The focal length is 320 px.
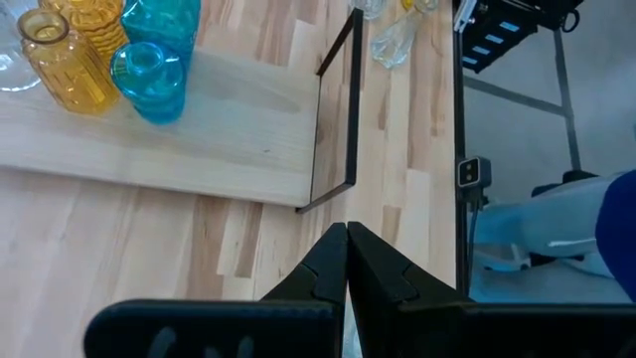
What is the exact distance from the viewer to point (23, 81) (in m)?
0.350

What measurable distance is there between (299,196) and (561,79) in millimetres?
2563

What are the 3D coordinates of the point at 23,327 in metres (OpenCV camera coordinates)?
(-0.314, 0.154, 0.338)

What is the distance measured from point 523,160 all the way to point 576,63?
1.089 m

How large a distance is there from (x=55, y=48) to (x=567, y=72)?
9.396ft

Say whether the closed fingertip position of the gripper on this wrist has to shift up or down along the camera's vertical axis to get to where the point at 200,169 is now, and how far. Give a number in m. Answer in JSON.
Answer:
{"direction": "up", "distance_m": 0.034}

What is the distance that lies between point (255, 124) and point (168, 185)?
5.21 inches

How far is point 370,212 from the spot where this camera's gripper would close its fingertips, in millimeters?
390

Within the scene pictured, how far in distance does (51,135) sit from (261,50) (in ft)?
0.994

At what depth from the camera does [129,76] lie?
1.006ft

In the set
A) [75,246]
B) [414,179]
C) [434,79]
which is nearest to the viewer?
[75,246]

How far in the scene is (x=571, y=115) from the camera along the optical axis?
2.120 meters

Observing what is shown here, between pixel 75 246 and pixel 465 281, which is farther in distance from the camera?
pixel 465 281

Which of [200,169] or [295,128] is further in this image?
[295,128]

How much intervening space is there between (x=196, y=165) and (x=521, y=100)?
86.73 inches

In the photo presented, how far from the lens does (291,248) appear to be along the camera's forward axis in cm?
44.4

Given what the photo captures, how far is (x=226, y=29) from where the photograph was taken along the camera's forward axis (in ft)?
1.641

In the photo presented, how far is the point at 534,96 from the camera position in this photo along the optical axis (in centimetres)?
205.9

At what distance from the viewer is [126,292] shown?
14.69 inches

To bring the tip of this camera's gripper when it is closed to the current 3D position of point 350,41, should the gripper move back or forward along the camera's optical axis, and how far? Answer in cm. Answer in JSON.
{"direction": "forward", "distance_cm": 24.2}

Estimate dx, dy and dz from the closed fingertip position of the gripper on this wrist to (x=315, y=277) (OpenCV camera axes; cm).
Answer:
(-1.1, 0.1, -4.3)

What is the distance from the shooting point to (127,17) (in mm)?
316

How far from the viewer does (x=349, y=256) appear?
0.086 metres

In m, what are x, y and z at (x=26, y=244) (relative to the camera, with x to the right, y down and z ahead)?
(-0.328, 0.070, 0.356)

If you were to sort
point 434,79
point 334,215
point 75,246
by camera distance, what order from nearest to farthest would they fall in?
point 75,246 → point 334,215 → point 434,79

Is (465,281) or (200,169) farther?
(465,281)

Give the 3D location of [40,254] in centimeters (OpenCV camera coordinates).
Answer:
(-31.4, 8.1, 35.7)
